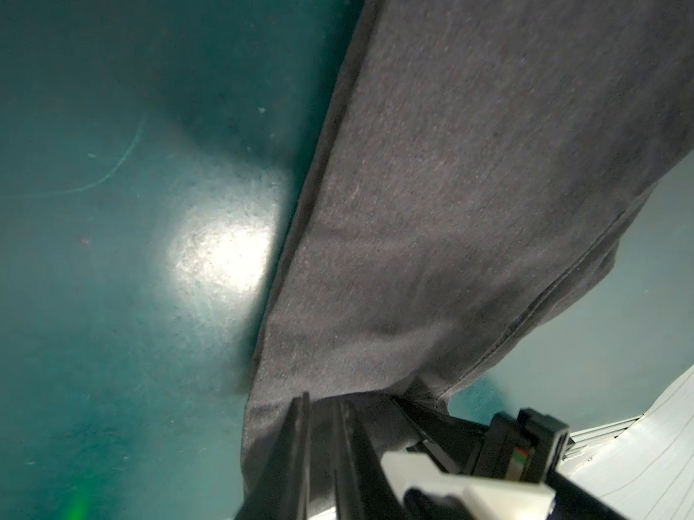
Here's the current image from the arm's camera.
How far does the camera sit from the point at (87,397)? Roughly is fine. Approximately 15 centimeters.
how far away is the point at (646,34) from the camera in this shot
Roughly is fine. Approximately 14 centimeters.
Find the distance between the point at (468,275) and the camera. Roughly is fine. Approximately 18 centimeters.
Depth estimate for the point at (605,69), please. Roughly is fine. Approximately 14 centimeters.
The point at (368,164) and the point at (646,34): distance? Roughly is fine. Approximately 14 centimeters.
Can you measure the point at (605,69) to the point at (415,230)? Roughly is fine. Approximately 11 centimeters.
